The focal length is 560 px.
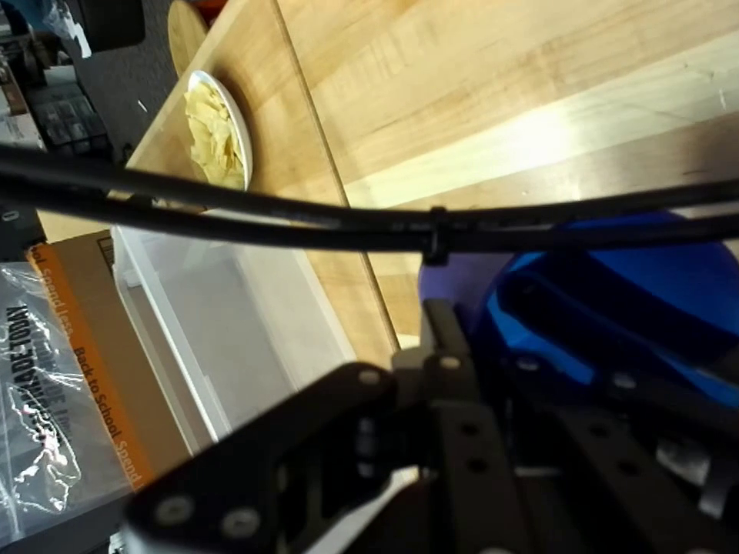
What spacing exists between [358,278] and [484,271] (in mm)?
341

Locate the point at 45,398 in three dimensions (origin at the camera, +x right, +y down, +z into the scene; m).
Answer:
(-0.424, 0.160, 0.731)

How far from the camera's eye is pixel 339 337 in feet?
1.867

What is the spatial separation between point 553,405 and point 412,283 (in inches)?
12.66

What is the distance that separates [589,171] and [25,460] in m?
0.765

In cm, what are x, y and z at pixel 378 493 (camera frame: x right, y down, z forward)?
(0.2, 4.6, 12.1)

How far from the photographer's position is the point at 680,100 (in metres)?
0.219

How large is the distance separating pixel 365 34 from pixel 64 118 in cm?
578.0

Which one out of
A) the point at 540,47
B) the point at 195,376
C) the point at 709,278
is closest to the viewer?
the point at 709,278

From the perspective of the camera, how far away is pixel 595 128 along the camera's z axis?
25.4cm

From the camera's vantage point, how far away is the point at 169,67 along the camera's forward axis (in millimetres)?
3811

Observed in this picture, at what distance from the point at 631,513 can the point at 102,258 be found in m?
0.749

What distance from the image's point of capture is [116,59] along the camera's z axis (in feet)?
15.389

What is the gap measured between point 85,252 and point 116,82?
494.1 cm

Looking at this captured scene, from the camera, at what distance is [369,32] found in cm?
36.1

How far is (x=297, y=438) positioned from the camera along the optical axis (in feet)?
0.320

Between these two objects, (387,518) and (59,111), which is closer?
(387,518)

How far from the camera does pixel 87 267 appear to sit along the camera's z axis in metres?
0.706

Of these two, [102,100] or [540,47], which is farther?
[102,100]

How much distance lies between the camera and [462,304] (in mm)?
163

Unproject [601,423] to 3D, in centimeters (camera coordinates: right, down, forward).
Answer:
(4.0, 2.5, 9.9)

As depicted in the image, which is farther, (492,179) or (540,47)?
(492,179)

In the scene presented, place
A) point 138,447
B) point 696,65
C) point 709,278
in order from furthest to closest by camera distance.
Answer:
1. point 138,447
2. point 696,65
3. point 709,278
